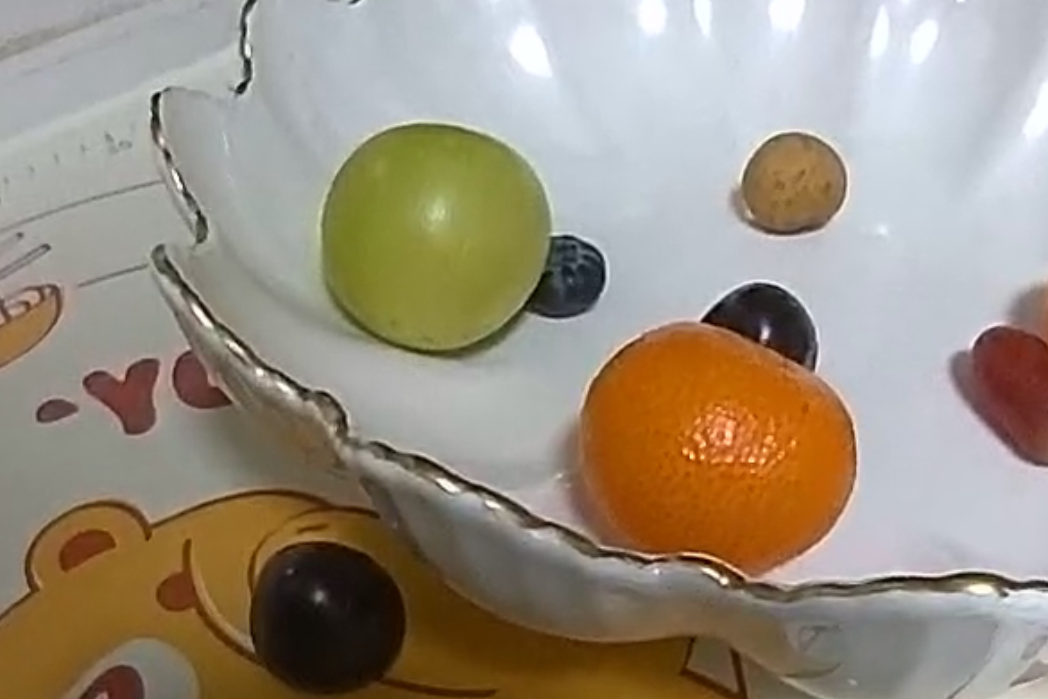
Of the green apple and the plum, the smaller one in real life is the plum.
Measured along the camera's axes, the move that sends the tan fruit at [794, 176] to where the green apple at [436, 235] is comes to 84 millimeters to the left, 27 millimeters down and 51 millimeters back.
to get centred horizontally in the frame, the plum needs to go right.
